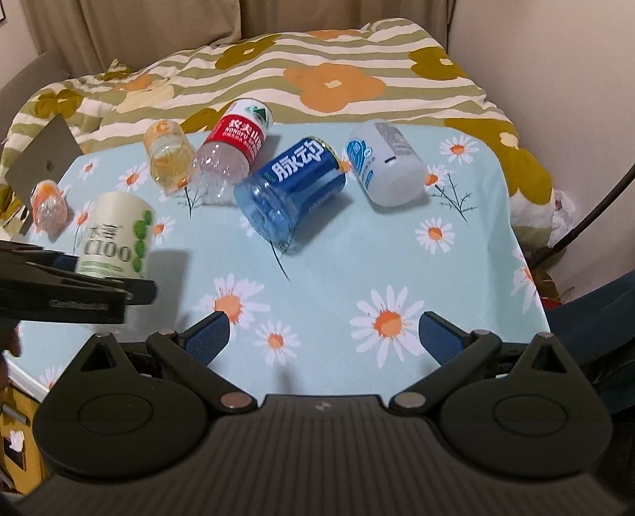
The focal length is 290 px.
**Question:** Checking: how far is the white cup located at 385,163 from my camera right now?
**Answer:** 24.3cm

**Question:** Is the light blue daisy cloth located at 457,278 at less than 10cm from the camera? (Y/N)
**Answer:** N

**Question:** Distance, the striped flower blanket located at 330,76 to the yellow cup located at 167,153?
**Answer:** 66.9cm

